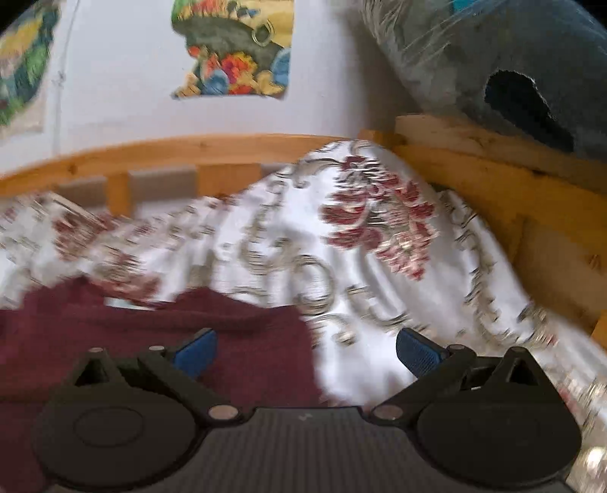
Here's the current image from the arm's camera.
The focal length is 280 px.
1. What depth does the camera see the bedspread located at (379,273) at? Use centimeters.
27 centimeters.
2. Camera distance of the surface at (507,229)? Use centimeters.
28 centimeters.
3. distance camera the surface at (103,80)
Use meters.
0.38 meters.
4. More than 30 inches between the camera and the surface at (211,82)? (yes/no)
No.
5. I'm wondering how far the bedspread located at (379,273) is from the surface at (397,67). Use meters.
0.36 meters.
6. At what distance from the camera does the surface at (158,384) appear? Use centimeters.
7 centimeters.
